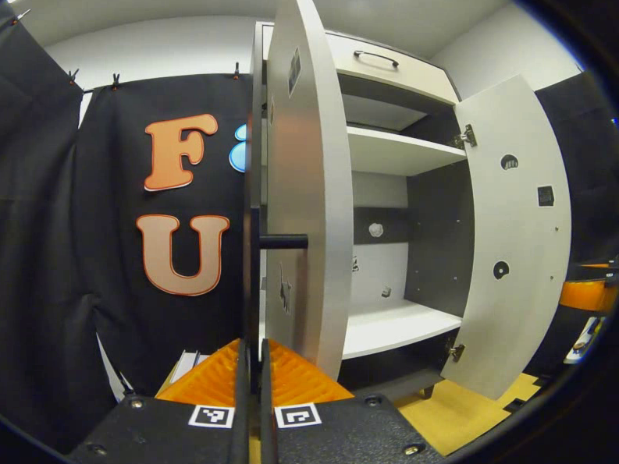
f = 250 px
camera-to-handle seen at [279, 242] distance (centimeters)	12.2
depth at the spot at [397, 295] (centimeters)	40.2
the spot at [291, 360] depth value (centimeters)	10.9
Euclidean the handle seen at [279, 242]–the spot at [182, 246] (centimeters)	32.3
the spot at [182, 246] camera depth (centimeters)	37.8
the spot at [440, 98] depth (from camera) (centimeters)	23.6
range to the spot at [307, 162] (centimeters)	12.4
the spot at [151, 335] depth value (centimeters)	36.4
